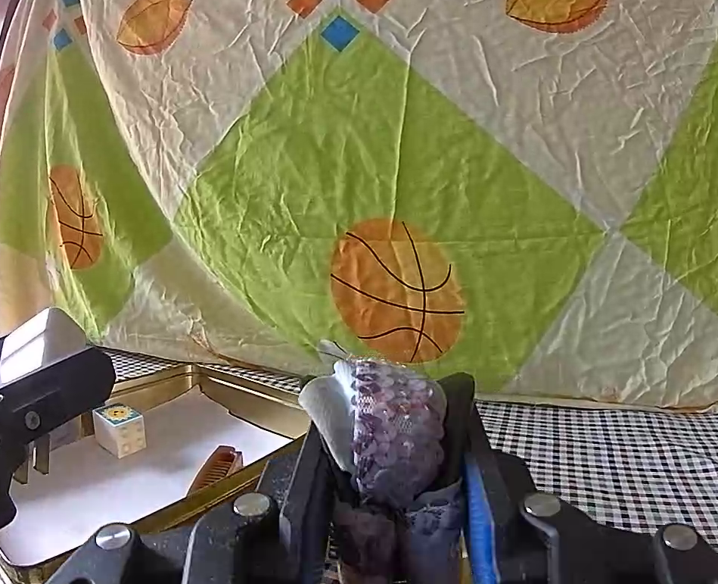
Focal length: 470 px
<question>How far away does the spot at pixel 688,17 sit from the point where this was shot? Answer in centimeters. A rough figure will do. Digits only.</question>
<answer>39</answer>
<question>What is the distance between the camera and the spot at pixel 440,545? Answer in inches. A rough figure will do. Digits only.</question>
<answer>3</answer>
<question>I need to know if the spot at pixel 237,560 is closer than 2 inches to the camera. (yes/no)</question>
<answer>No</answer>
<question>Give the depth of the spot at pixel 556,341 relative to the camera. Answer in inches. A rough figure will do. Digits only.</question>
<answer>19</answer>
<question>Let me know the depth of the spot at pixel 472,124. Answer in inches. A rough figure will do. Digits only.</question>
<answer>19</answer>
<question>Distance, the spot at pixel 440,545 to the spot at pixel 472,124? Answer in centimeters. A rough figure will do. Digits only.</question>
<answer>47</answer>
